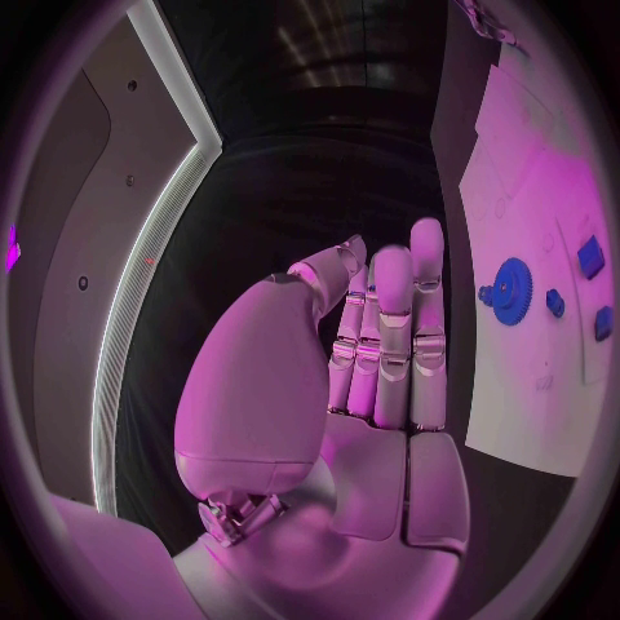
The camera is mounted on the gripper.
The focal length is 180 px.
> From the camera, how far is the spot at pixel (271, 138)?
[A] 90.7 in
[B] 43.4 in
[B]
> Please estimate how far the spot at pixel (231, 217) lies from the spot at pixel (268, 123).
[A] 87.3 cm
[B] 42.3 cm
[A]
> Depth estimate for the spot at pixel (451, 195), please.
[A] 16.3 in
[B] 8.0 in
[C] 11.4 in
[C]
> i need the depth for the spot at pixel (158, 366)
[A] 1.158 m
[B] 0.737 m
[B]
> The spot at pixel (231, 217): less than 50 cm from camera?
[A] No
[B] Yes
[A]
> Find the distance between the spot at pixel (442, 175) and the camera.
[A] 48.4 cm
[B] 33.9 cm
[B]
